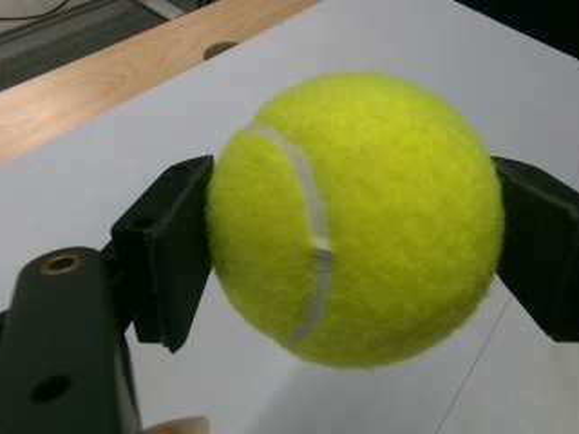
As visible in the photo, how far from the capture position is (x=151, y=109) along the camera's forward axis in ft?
1.023

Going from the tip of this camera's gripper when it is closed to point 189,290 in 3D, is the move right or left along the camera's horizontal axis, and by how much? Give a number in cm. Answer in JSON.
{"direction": "left", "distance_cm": 3.5}

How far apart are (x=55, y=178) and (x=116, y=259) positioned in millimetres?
228

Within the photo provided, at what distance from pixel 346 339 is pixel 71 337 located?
0.043m

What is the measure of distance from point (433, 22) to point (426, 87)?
0.402ft

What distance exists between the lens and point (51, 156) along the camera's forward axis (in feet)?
0.920

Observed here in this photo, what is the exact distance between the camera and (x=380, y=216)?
0.204 feet

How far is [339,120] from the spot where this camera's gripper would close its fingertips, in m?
0.042

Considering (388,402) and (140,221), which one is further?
(388,402)

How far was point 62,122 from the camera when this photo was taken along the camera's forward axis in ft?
1.084

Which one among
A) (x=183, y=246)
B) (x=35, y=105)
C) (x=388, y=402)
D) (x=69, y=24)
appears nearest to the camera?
(x=183, y=246)

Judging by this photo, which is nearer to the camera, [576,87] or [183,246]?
[183,246]

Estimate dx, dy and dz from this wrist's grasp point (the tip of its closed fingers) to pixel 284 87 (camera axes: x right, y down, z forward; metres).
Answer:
(-0.017, -0.105, 0.229)

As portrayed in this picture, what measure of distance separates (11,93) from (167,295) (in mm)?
363

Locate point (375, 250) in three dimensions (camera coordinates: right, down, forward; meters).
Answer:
(0.014, 0.005, 0.063)

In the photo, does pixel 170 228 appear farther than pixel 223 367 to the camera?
No

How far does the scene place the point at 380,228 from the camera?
0.205 ft

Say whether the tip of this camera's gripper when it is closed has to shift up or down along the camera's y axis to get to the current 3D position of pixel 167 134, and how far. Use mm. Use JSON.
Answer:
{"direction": "up", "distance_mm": 56}

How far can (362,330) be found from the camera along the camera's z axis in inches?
2.70

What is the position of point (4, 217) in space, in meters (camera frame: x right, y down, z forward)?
(-0.170, 0.001, 0.250)

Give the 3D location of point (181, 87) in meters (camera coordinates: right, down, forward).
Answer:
(-0.087, -0.106, 0.329)

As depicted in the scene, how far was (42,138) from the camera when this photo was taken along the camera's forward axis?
319 mm

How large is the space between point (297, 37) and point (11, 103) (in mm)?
253

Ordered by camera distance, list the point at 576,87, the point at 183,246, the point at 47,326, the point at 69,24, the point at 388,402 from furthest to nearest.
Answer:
the point at 69,24 → the point at 576,87 → the point at 388,402 → the point at 183,246 → the point at 47,326

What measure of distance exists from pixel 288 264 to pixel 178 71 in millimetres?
355

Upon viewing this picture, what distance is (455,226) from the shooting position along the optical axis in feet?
0.211

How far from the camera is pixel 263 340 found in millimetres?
210
